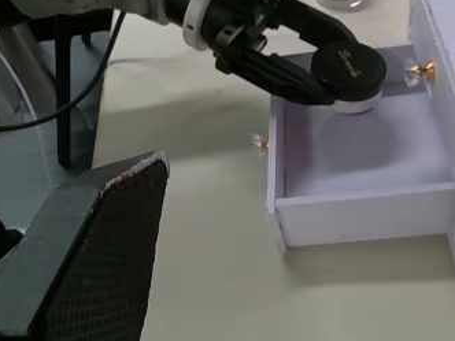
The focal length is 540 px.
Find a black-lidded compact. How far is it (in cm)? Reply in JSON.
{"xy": [348, 67], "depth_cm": 37.1}
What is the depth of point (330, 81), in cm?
36.4
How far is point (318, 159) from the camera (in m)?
0.395
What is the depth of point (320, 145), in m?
0.402
